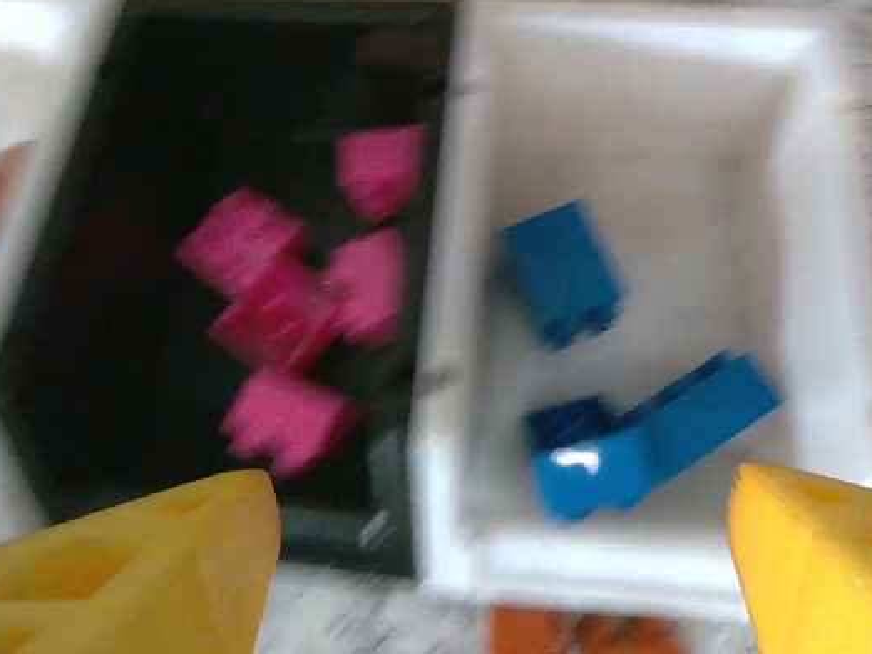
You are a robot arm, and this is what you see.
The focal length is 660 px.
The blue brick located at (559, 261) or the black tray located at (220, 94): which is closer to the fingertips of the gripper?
The blue brick.
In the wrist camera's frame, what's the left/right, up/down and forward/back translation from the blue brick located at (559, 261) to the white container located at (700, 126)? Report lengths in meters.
Right by 0.057 m / up by 0.052 m / forward by 0.027 m.
